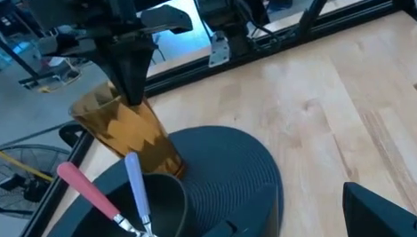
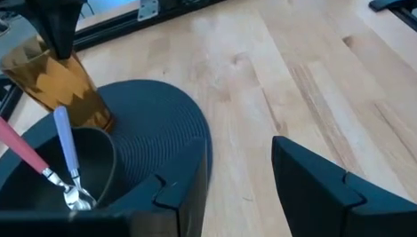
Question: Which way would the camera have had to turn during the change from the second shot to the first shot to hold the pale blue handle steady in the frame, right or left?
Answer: right

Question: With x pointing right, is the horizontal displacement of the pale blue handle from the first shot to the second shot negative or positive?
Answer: negative

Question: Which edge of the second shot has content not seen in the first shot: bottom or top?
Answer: bottom

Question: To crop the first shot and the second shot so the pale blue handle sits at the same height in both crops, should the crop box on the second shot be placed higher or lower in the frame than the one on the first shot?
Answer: higher

